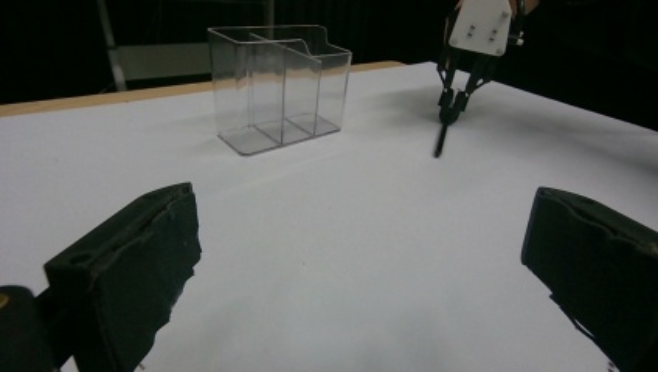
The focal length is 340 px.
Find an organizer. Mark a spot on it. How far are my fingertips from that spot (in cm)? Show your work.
Where the fingertips would meet: at (357, 208), depth ≈ 11.4 cm
Organizer: at (280, 67), depth ≈ 29.2 cm
Ahead = object depth - fingertip depth = 29.2 - 11.4 = 17.8 cm
Right of the fingertips ≈ -5.2 cm
Down from the fingertips ≈ -11.1 cm
Total distance = √(ahead² + right² + down²) = √(17.8² + (-5.2)² + (-11.1)²) = 21.6 cm
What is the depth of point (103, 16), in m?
1.363
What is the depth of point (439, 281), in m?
0.215
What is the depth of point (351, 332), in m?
0.178
